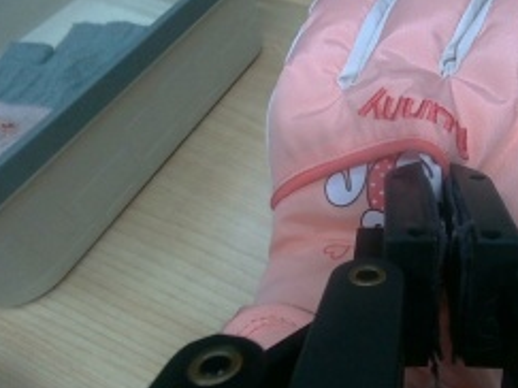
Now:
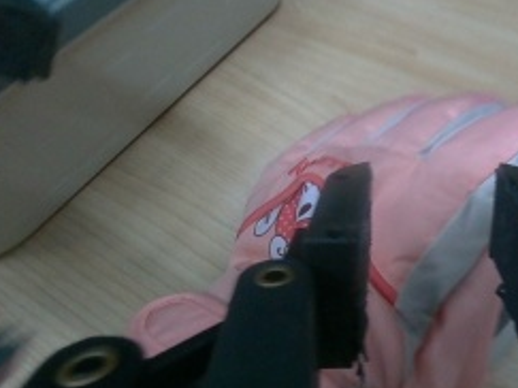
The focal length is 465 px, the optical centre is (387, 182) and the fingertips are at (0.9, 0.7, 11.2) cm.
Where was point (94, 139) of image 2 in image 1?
[115, 187]
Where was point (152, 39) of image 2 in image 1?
[162, 95]
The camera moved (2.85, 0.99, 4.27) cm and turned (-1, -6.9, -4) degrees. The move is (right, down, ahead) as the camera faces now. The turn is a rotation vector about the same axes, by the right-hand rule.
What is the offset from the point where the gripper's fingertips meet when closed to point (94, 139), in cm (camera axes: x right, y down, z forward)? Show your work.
Same point in image 1: (115, 187)
Lens distortion: small
Without the rotation = (115, 187) rotated by (1, 6.9, 4) degrees = (186, 163)
Shift in x = 186 - 94 = 92 px
Pixels from centre = 186 - 387 = -201 px
Depth = (focal length × move right - pixels from centre × move ahead) / shift = (465 × 2.85 - (-201) × 4.27) / 92 = (1325.25 - (-858.27)) / 92 = 2183.52 / 92 = 23.7 cm
Right of the camera = (x - centre x) × depth / focal length = (94 - 387) × 23.7 / 465 = -14.9 cm
Down from the camera = (y - centre y) × depth / focal length = (139 - 182) × 23.7 / 465 = -2.2 cm
From the fingertips = (right, down, depth) - fingertips = (-14.9, -2.2, 23.7) - (0.9, 0.7, 11.2) = (-15.8, -2.9, 12.5) cm
Between the fingers? no
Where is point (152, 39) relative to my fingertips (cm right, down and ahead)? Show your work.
Same point in image 1: (162, 95)
Lens distortion: small
Without the rotation = (162, 95) rotated by (1, 6.9, 4) degrees = (233, 78)
Shift in x = 233 - 152 = 81 px
Pixels from centre = 233 - 387 = -154 px
Depth = (focal length × move right - pixels from centre × move ahead) / shift = (465 × 2.85 - (-154) × 4.27) / 81 = (1325.25 - (-657.58)) / 81 = 1982.83 / 81 = 24.5 cm
Right of the camera ≈ -12.4 cm
Down from the camera ≈ -7.7 cm
From the fingertips = (right, down, depth) - fingertips = (-12.4, -7.7, 24.5) - (0.9, 0.7, 11.2) = (-13.3, -8.4, 13.3) cm
Between the fingers? no
